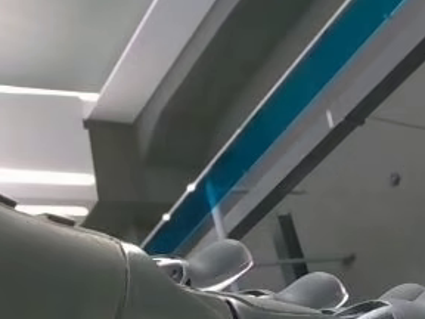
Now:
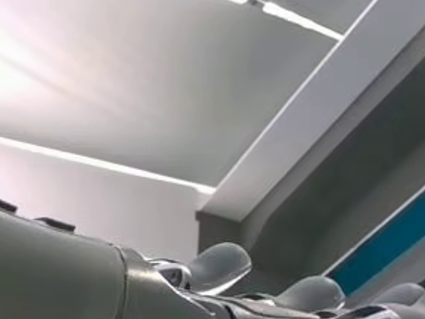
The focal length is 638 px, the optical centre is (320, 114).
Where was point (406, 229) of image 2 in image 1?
[291, 98]
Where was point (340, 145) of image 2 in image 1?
[219, 30]
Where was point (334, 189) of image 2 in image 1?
[221, 76]
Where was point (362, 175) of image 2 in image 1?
[246, 57]
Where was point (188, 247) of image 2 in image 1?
[81, 155]
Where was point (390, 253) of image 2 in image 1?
[279, 123]
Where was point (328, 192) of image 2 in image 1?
[215, 80]
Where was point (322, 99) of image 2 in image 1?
out of view
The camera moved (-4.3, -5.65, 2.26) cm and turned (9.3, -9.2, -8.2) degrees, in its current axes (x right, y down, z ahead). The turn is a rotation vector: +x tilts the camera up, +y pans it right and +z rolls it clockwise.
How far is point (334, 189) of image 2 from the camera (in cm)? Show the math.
Same point in image 1: (221, 76)
Lens distortion: small
Corrected for the turn = (221, 76) rotated by (-9.3, 9.2, 8.2) degrees = (323, 173)
Shift in y = 173 − 189 = -16 px
Pixels from centre = 173 − 114 = 59 px
Depth = (focal length × move down − pixels from centre × move ahead) ÷ shift = (638 × (-5.65) − 59 × 2.26) ÷ (-16) = (-3604.7 − 133.34) ÷ (-16) = -3738.04 ÷ (-16) = 233.6 cm
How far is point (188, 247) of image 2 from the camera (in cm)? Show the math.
Same point in image 1: (81, 155)
Lens distortion: small
Corrected for the turn = (81, 155) rotated by (-9.3, 9.2, 8.2) degrees = (178, 230)
Shift in y = 230 − 247 = -17 px
Pixels from centre = 230 − 114 = 116 px
Depth = (focal length × move down − pixels from centre × move ahead) ÷ shift = (638 × (-5.65) − 116 × 2.26) ÷ (-17) = (-3604.7 − 262.16) ÷ (-17) = -3866.86 ÷ (-17) = 227.5 cm
